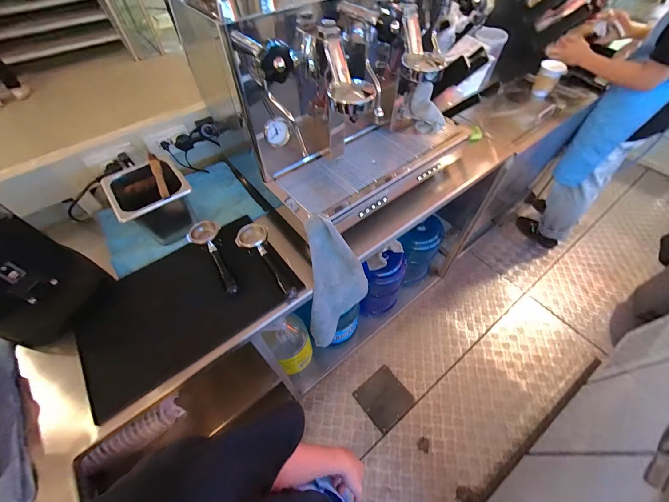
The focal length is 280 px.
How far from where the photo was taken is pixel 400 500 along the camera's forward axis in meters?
1.079

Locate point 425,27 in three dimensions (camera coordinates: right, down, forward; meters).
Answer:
(0.229, -0.564, 0.710)

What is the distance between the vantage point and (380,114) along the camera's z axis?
65.5cm

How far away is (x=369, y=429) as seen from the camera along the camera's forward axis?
3.961 feet

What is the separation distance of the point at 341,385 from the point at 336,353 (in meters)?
0.141

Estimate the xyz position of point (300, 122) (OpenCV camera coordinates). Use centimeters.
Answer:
(-8.9, -33.1, 72.6)

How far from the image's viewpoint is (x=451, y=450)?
116.2cm

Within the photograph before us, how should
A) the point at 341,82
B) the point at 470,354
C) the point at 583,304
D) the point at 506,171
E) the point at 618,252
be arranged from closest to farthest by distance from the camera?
the point at 341,82
the point at 506,171
the point at 470,354
the point at 583,304
the point at 618,252

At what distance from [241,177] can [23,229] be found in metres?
0.530

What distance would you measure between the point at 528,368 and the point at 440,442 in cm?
56.1

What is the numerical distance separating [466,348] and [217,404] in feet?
3.778

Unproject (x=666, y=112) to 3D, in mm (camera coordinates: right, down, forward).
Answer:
(1266, -528, 1074)

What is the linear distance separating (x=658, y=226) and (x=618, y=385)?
161.2 centimetres

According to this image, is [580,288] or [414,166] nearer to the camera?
[414,166]

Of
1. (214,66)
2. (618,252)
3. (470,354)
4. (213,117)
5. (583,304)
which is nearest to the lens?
(214,66)

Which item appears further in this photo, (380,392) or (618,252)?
(618,252)

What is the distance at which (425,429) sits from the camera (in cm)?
120.4

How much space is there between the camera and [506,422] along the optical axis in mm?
1218

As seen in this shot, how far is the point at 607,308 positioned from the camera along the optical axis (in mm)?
1515

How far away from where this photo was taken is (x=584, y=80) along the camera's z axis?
1164 millimetres

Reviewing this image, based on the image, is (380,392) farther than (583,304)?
No

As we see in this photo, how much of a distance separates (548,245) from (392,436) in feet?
4.919

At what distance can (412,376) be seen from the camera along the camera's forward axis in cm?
133.1
